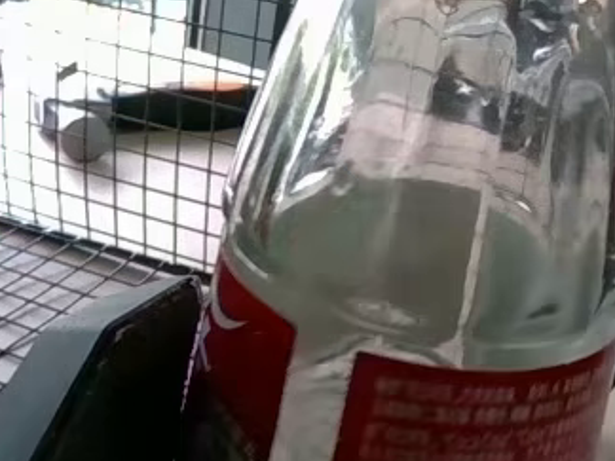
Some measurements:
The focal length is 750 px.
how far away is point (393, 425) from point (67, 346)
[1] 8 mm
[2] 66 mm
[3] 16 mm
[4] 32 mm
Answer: [4]
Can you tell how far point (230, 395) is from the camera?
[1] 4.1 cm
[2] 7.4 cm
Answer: [2]
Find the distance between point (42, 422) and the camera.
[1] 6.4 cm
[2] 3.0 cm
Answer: [1]
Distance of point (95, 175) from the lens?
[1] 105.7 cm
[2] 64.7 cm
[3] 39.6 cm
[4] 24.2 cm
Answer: [3]
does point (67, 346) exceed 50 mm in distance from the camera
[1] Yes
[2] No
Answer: [1]
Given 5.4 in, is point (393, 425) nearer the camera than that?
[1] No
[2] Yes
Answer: [2]
